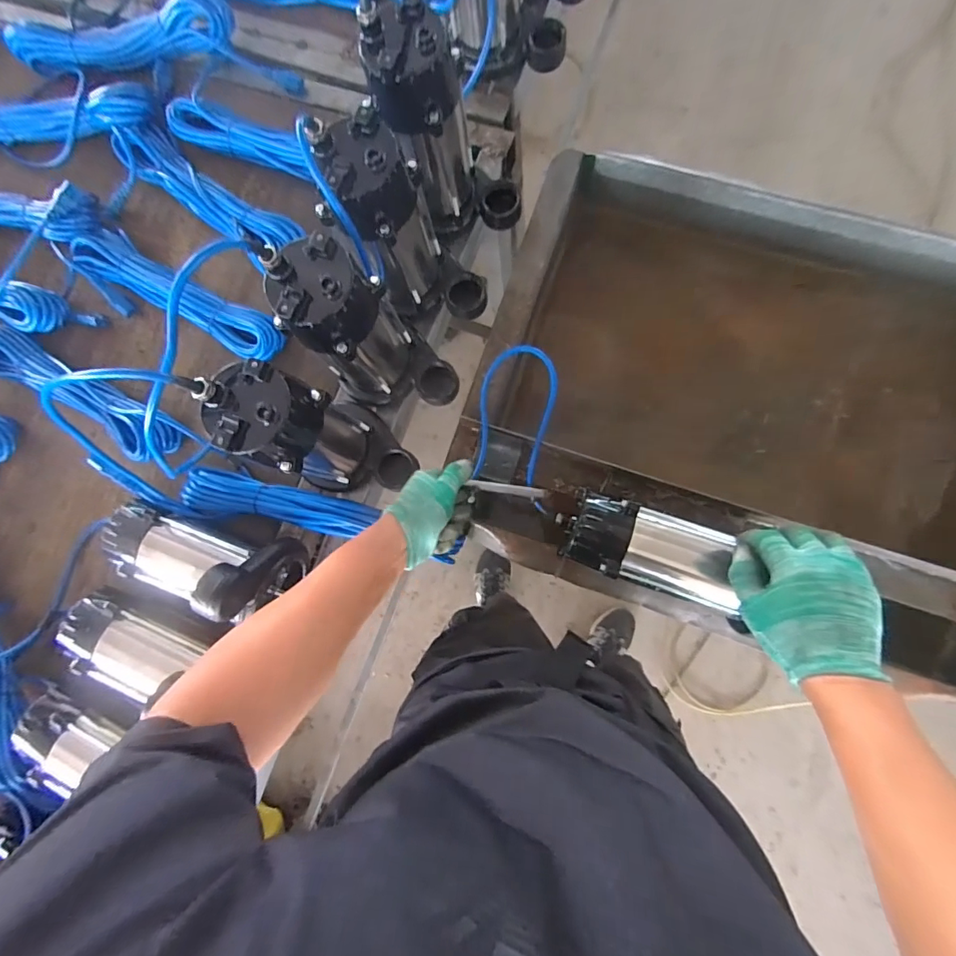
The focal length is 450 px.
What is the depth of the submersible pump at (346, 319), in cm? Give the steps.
Edges: (296, 240), (442, 405)
Real size ≈ 25.0 cm
Size in pixels = sqrt((442 - 296)^2 + (405 - 240)^2) = 220 px
Distance = focal length * real size / size in pixels = 450 * 25.0 / 220 = 51.1 cm
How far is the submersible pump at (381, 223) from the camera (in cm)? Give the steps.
Edges: (339, 118), (467, 320)
Real size ≈ 27.3 cm
Size in pixels = sqrt((467 - 339)^2 + (320 - 118)^2) = 239 px
Distance = focal length * real size / size in pixels = 450 * 27.3 / 239 = 51.4 cm
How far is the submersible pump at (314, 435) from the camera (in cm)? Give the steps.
Edges: (180, 381), (406, 482)
Real size ≈ 27.7 cm
Size in pixels = sqrt((406 - 180)^2 + (482 - 381)^2) = 248 px
Distance = focal length * real size / size in pixels = 450 * 27.7 / 248 = 50.3 cm
